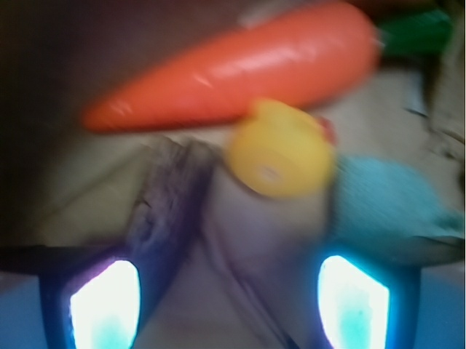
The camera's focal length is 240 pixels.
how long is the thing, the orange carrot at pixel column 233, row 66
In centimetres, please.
9.3 centimetres.
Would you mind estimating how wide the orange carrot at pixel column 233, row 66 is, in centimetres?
I'd estimate 2.3 centimetres.
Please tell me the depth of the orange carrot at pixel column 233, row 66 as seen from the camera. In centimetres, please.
Its depth is about 6.4 centimetres.
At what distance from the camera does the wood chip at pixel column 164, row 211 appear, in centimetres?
About 7.7 centimetres.
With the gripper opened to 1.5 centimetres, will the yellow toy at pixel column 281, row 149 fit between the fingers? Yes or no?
No.
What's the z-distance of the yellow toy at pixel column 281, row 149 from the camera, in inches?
I'd estimate 2.5 inches.
